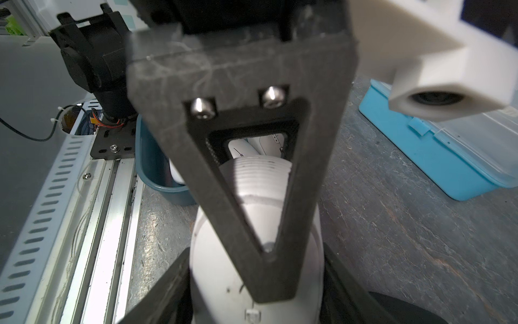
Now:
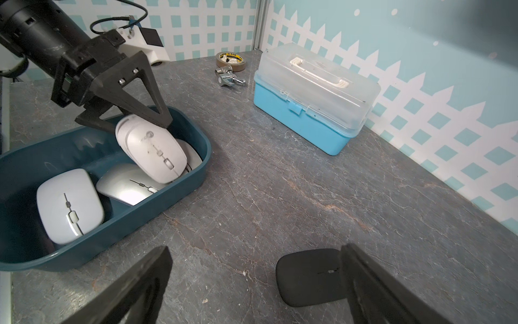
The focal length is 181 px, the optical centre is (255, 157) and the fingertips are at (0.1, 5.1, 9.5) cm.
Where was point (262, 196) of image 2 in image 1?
[353, 212]
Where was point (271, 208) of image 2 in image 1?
[361, 230]
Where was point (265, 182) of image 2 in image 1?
[357, 199]
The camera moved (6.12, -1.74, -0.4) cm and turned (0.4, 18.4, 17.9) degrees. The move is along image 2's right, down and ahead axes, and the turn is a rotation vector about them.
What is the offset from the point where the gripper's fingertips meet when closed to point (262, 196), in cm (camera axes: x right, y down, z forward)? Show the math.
Same point in image 1: (353, 212)
Lens distortion: small
Corrected for the turn = (353, 212) rotated by (-0.4, -18.4, -17.9) degrees = (298, 186)
Parallax in x = 298 - 262 = 36 px
Pixels from centre = 298 - 255 = 43 px
Depth = (focal length * move right - pixels from centre * move ahead) / parallax = (181 * 6.12 - 43 * (-0.4)) / 36 = (1107.72 - (-17.2)) / 36 = 1124.92 / 36 = 31.2 cm
Right of the camera ~ 1.3 cm
Down from the camera ~ 6.2 cm
From the fingertips = (right, down, depth) - fingertips = (1.3, 6.2, 31.2) - (0.1, 5.1, 9.5) = (1.2, 1.1, 21.7) cm
If I closed now, would that point be between the fingertips? no
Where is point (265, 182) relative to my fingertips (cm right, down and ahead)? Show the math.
Same point in image 1: (357, 199)
Lens distortion: small
Corrected for the turn = (357, 199) rotated by (-0.4, -18.4, -17.9) degrees = (298, 174)
Parallax in x = 298 - 265 = 33 px
Pixels from centre = 298 - 255 = 43 px
Depth = (focal length * move right - pixels from centre * move ahead) / parallax = (181 * 6.12 - 43 * (-0.4)) / 33 = (1107.72 - (-17.2)) / 33 = 1124.92 / 33 = 34.1 cm
Right of the camera ~ 1.8 cm
Down from the camera ~ 4.4 cm
From the fingertips = (right, down, depth) - fingertips = (1.8, 4.4, 34.1) - (0.1, 5.1, 9.5) = (1.7, -0.7, 24.6) cm
If I closed now, would that point be between the fingertips? no
